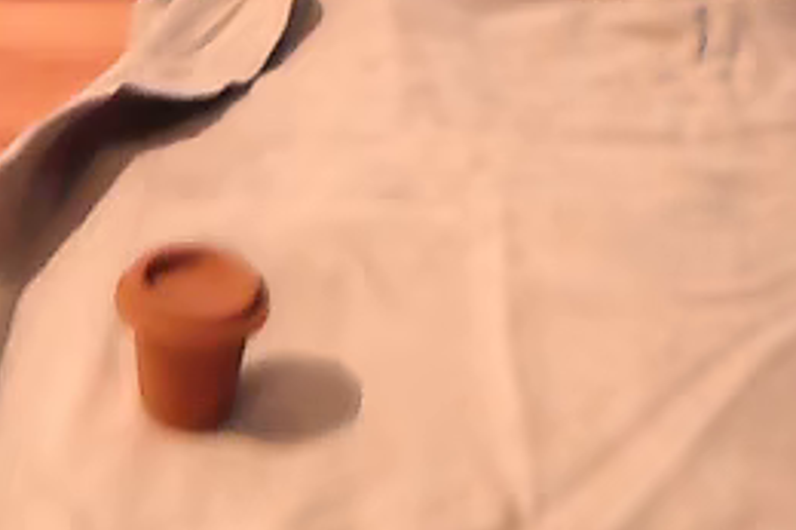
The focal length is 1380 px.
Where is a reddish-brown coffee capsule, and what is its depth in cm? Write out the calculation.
Position in the image: (191, 298)
Opposite edges: (150, 415), (212, 246)
Size in pixels = √((212 - 150)² + (415 - 246)²) = 180 px
Physical size ≈ 3.7 cm
Depth = focal length × physical size / size in pixels = 1380 × 3.7 / 180 = 28.4 cm
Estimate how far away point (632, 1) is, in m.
0.46
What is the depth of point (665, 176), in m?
0.37
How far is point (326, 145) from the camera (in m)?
0.38
